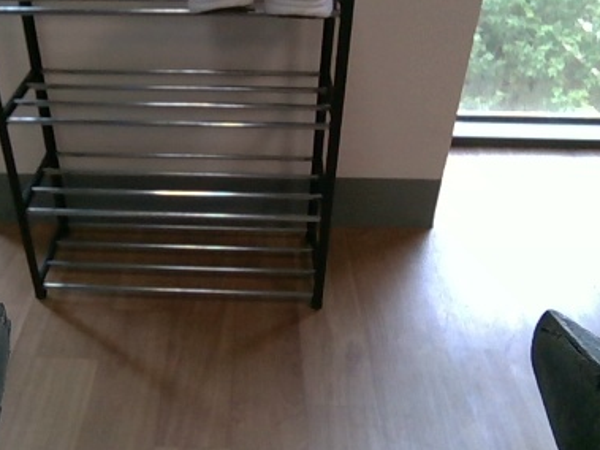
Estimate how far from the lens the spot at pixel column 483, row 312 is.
109.1 cm
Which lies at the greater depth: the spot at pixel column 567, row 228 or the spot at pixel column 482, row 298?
the spot at pixel column 567, row 228
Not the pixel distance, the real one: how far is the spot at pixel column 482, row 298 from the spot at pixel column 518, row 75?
64.0 cm
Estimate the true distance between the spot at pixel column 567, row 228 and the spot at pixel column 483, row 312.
33.7 cm
